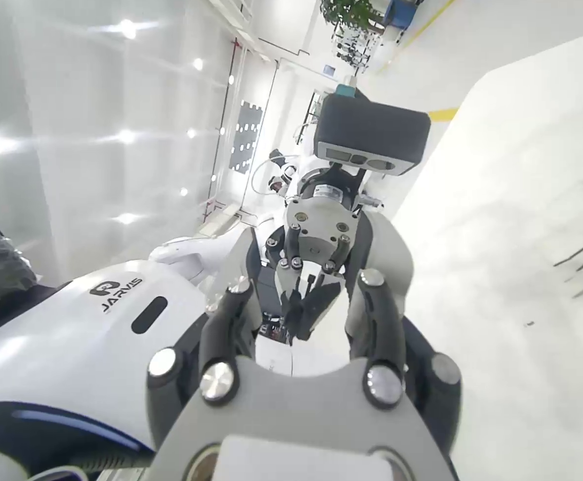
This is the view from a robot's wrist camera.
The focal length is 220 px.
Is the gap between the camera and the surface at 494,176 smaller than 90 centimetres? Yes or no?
yes
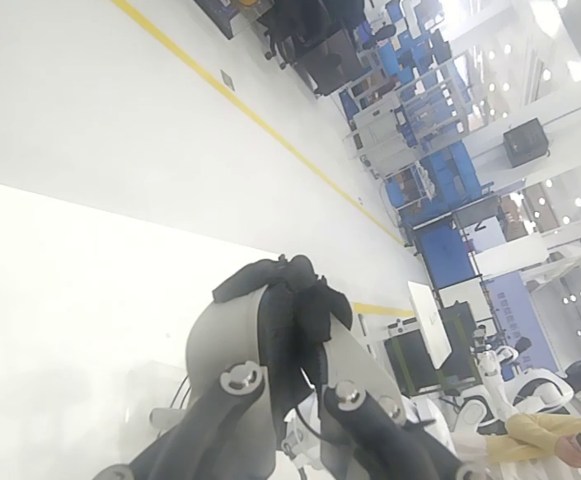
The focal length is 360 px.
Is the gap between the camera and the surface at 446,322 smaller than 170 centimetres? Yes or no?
no
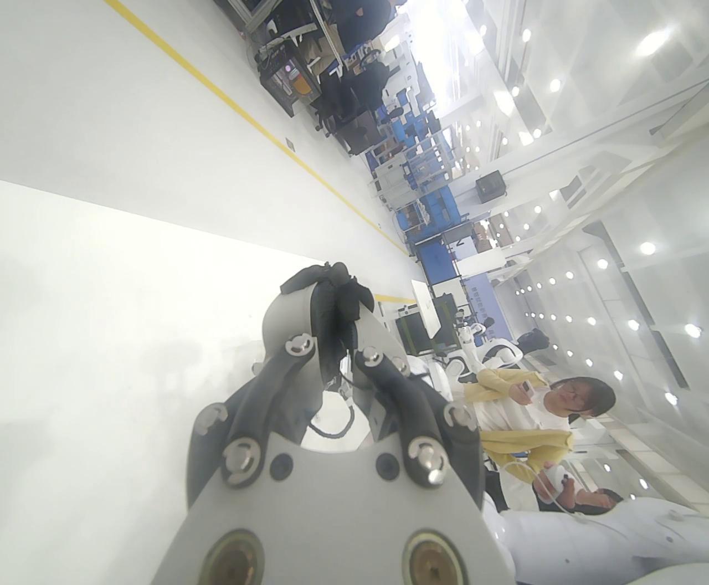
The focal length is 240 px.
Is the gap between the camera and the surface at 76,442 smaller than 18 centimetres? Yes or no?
no
